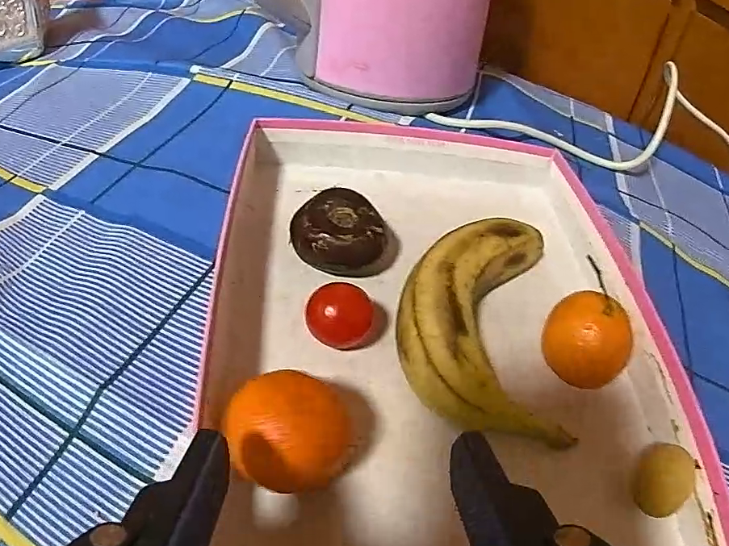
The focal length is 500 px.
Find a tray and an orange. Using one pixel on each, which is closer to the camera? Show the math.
Tray: pixel (261, 199), depth ≈ 25.0 cm
Orange: pixel (290, 431), depth ≈ 13.7 cm
Compare the depths: 13.7 < 25.0
Closer to the camera: orange
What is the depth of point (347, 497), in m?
0.16
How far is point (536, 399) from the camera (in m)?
0.19
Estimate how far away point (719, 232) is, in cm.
31.7
